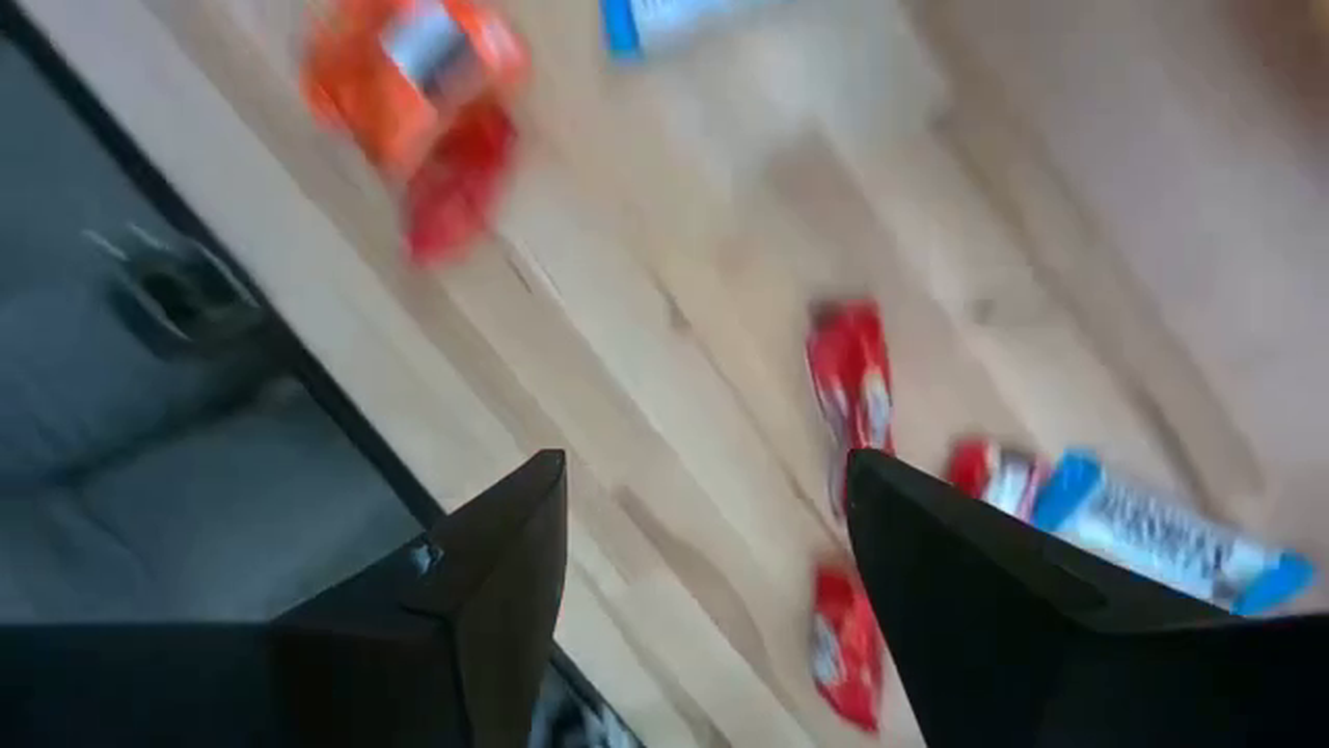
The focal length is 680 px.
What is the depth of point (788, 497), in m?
0.308
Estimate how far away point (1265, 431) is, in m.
0.238
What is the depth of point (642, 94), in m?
0.260
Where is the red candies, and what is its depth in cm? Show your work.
Location: (852, 389)
Opposite edges: (822, 414), (892, 402)
Size in pixels = sqrt((892 - 822)^2 + (414 - 402)^2) = 71 px
True size ≈ 2.8 cm
Distance from the camera = focal length * true size / size in pixels = 680 * 2.8 / 71 = 26.8 cm
